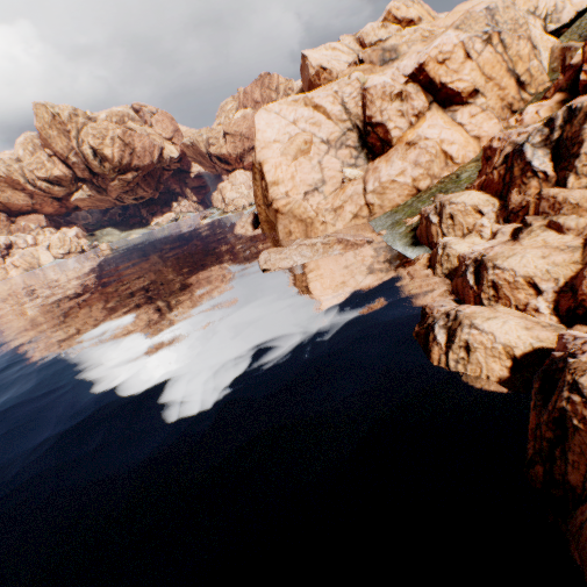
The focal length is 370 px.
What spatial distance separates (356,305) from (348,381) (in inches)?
375

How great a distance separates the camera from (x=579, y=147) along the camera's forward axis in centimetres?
2292

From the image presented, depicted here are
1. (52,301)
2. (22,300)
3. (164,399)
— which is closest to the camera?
(164,399)

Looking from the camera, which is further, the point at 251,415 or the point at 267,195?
the point at 267,195

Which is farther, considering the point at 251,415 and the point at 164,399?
the point at 164,399

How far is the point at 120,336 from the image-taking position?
118 ft

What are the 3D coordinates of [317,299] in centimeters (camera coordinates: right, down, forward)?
(202, 53, 3083)

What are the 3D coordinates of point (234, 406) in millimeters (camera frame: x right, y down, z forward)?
(-3192, 6090, 19852)

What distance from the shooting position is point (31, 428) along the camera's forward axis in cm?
2379

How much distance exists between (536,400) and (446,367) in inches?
234

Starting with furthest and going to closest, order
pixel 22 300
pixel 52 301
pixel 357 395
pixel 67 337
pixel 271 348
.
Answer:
pixel 22 300 → pixel 52 301 → pixel 67 337 → pixel 271 348 → pixel 357 395

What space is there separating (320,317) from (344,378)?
8.34 meters

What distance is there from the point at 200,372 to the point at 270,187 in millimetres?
38967

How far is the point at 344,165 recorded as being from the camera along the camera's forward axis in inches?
2393

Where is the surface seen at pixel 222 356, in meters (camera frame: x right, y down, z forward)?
(-4.94, 4.40, 25.78)

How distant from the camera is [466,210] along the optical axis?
29.7 meters

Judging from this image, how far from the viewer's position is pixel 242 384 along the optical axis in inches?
854

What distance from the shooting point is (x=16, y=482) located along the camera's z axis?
1886cm

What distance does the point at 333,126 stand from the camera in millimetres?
60940

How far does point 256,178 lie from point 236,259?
16.4m

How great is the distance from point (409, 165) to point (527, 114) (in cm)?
1656

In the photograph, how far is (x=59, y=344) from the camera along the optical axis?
127ft

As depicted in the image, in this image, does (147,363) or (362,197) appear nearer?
(147,363)
